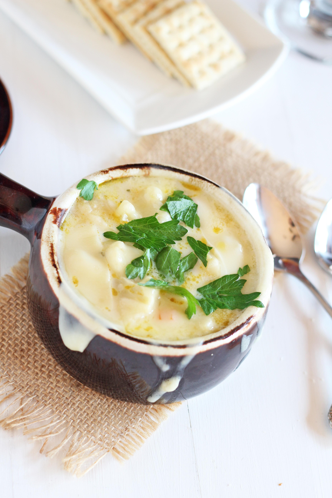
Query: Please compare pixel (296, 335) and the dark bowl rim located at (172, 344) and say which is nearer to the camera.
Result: the dark bowl rim located at (172, 344)
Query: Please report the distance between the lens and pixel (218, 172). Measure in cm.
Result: ~42.1cm
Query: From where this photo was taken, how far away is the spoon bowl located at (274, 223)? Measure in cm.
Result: ~39.6cm
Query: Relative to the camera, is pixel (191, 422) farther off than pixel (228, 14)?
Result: no
